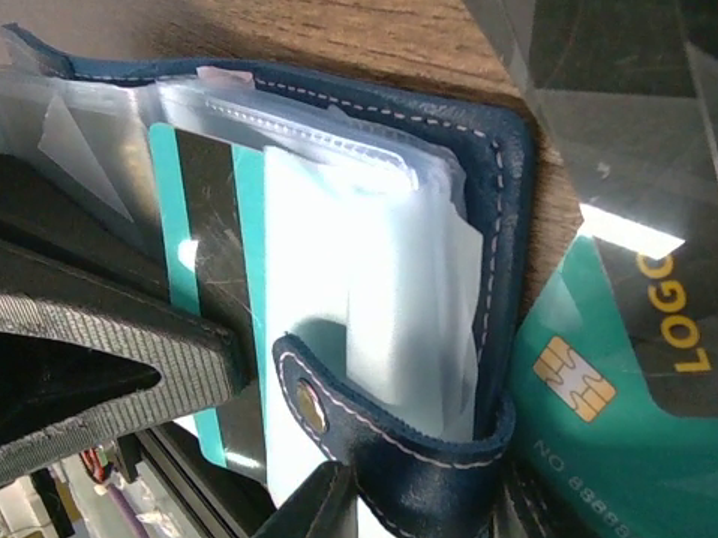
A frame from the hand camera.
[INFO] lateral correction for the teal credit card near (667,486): right
